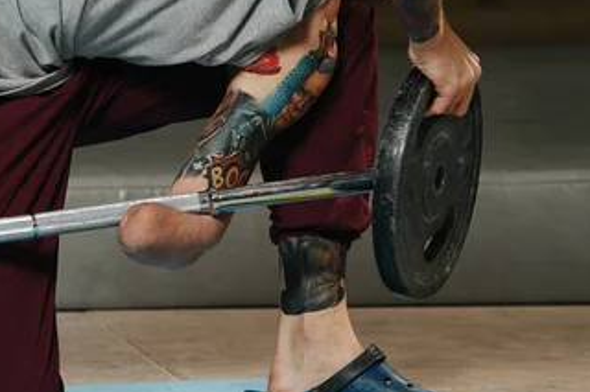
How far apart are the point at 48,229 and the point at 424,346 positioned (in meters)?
2.48

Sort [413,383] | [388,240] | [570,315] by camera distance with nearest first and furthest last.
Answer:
[388,240]
[413,383]
[570,315]

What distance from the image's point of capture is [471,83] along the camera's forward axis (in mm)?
4676

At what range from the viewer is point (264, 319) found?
7.68m

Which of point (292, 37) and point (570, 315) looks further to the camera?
point (570, 315)

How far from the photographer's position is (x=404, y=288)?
15.1ft

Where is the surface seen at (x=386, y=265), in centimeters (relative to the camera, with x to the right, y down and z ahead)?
(12, 9, 449)

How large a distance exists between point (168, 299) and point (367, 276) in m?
0.48

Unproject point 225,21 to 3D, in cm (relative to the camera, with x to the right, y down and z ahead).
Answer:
(-10, -25, 480)

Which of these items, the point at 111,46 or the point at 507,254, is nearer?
the point at 111,46

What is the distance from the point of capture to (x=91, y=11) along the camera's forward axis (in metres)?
4.74

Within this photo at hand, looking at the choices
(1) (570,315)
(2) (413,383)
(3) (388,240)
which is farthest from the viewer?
(1) (570,315)

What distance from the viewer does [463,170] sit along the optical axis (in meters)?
4.96

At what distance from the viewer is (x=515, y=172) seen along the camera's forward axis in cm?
815

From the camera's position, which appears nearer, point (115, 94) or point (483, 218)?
point (115, 94)

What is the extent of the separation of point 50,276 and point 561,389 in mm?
1215

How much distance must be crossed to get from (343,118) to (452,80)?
600 millimetres

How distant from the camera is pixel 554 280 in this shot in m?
8.05

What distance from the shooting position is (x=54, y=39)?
4818 millimetres

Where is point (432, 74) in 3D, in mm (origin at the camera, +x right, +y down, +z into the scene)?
(187, -166, 4566)

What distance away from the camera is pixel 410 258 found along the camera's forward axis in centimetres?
459

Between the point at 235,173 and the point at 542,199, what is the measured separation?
3293 mm

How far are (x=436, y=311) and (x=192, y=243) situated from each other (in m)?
3.36
